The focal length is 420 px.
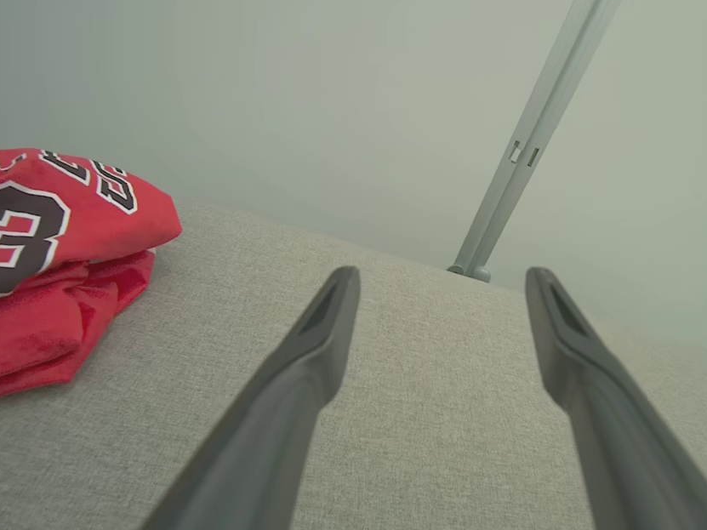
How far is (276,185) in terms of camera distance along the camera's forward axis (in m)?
0.77

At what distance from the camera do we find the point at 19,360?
0.22 meters

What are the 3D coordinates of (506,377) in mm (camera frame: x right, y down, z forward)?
(130, 96, 340)

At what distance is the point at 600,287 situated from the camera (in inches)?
32.26

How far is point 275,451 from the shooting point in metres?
0.07

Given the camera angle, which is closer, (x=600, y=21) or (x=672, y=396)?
(x=672, y=396)

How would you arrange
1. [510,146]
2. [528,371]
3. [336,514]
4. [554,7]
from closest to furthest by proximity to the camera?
1. [336,514]
2. [528,371]
3. [554,7]
4. [510,146]

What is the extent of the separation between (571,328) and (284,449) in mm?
61

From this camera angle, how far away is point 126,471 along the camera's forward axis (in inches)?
8.64

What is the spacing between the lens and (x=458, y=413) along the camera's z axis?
0.29 meters

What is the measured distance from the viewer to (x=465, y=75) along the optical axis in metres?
0.65

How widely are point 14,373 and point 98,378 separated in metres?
0.04

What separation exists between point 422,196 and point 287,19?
1.145 feet

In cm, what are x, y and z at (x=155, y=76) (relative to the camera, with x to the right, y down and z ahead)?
(-30.4, -29.3, 69.8)

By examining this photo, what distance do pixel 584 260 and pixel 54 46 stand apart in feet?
3.23

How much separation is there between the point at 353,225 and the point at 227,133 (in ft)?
0.85

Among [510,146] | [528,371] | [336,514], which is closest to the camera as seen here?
[336,514]

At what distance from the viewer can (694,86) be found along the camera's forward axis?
61.3cm

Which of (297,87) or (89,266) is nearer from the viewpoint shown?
(89,266)

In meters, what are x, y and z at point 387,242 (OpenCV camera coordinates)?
(0.067, -0.044, 0.803)

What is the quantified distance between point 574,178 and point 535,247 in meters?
0.16

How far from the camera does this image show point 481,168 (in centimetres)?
71.8

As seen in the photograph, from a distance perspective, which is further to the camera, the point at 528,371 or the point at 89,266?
the point at 528,371
